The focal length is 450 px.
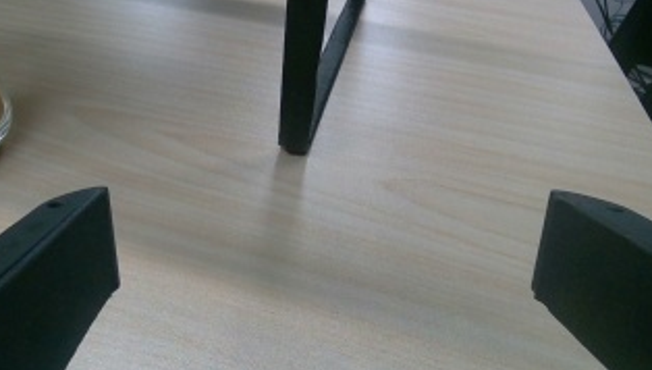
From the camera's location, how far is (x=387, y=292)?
102 mm

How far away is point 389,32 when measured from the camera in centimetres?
20.2

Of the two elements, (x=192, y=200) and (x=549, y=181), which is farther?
(x=549, y=181)

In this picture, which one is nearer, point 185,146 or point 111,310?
point 111,310

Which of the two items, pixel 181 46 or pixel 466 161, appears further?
pixel 181 46

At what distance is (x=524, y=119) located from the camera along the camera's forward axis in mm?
161

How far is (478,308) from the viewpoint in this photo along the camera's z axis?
102mm

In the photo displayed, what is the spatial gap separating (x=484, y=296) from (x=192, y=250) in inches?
2.63

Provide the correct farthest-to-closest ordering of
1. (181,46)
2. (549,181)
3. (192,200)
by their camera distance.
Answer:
1. (181,46)
2. (549,181)
3. (192,200)

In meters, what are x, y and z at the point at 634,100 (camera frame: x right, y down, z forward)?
(0.115, -0.032, 0.180)

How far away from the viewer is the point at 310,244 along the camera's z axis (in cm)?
10.9

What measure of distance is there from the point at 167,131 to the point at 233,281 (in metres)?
0.058

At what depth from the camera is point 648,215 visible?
0.132 metres

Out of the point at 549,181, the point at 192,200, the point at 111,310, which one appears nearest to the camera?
the point at 111,310

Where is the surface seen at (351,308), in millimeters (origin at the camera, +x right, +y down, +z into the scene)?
(5, 26, 97)

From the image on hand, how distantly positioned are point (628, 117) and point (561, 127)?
0.029m

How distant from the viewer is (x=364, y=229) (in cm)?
11.4

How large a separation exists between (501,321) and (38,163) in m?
0.122

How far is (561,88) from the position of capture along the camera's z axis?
0.181 meters

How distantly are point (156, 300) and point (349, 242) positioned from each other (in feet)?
0.152

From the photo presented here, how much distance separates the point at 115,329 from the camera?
0.283 ft

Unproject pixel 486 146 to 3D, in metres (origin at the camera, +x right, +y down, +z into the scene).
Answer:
(0.050, -0.012, 0.147)

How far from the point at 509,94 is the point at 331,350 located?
4.92 inches
